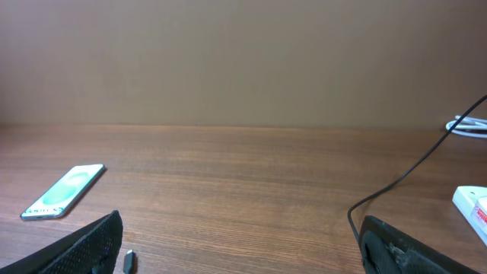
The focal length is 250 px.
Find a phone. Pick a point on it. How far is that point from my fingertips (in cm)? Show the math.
Where the fingertips would meet: pixel (240, 227), depth: about 9.5 cm
Phone: pixel (62, 191), depth: about 42.7 cm
Forward = object depth - fingertip depth = 42.7 - 9.5 = 33.2 cm
Right of the fingertips: about -31.2 cm
Down from the fingertips: about 6.2 cm
Straight-line distance = sqrt(forward^2 + right^2 + down^2) = sqrt(33.2^2 + (-31.2)^2 + 6.2^2) = 46.0 cm
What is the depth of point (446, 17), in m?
0.46
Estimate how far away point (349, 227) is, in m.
0.32
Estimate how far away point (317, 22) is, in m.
0.50
